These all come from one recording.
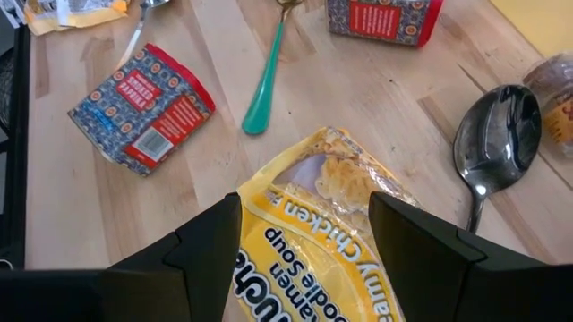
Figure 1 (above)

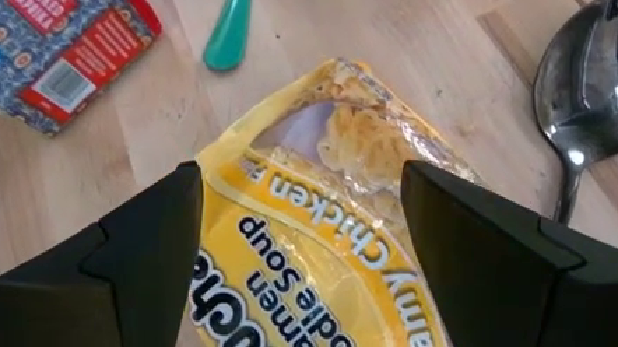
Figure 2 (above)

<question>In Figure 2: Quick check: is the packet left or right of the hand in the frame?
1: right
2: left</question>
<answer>2</answer>
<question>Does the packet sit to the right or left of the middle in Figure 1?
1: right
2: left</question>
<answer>2</answer>
